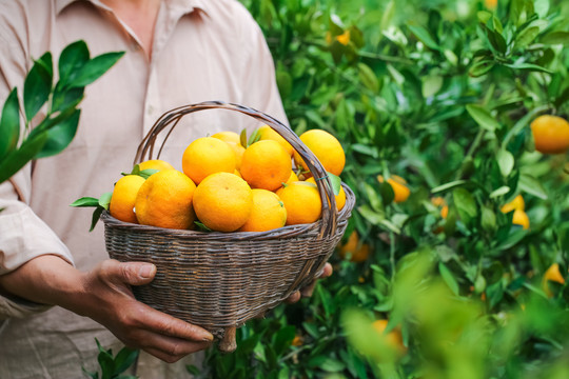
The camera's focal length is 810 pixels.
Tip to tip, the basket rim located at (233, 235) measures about 290 mm.
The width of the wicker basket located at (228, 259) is 292 mm.
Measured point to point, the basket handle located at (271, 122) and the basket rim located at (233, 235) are 153 mm apart.
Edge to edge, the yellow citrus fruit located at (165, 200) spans 75 mm.
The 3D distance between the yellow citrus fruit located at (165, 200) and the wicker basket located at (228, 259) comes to 100 mm.
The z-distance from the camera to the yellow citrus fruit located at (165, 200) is 943 mm.
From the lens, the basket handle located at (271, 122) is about 990 mm away.
